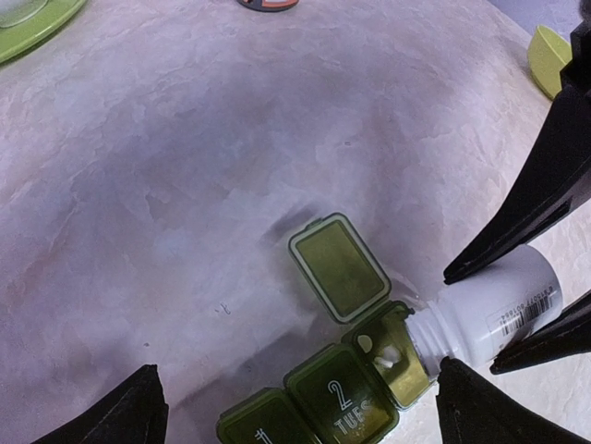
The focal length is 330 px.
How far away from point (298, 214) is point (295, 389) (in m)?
0.080

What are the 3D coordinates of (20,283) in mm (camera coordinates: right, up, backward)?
(-129, -28, -113)

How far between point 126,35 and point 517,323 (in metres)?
0.271

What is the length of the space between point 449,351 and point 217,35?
225 millimetres

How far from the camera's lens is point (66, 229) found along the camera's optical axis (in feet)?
0.419

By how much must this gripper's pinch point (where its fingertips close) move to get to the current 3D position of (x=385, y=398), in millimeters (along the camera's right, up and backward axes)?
(32, -14, -11)

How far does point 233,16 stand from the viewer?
209 mm

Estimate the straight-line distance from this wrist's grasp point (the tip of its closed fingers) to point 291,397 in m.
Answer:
0.012

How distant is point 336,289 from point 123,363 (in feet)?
0.304

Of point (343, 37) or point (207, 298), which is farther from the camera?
point (343, 37)

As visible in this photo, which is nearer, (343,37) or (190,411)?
(190,411)

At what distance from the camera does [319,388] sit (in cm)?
10.2

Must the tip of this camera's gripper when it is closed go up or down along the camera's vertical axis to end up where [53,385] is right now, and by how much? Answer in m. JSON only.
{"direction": "down", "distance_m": 0.019}

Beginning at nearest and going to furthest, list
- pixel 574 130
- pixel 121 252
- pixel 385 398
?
pixel 574 130 → pixel 385 398 → pixel 121 252

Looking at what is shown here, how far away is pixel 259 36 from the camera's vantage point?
7.96 inches

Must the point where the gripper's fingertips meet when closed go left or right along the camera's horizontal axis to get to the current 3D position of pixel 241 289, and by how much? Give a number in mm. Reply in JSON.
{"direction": "left", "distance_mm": 25}

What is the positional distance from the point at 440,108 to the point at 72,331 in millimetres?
256

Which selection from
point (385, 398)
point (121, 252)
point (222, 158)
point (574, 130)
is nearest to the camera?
point (574, 130)

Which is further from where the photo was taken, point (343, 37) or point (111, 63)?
point (343, 37)

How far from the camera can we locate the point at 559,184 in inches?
2.68

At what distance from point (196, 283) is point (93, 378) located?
6.3cm

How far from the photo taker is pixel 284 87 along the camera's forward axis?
0.185 metres

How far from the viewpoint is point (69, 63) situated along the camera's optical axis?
166mm

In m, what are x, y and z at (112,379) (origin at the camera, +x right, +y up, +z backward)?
(-0.076, -0.064, -0.109)

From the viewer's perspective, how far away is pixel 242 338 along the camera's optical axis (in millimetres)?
127

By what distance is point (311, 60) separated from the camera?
0.658ft

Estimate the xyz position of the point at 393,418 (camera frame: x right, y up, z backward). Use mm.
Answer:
(36, -72, -102)
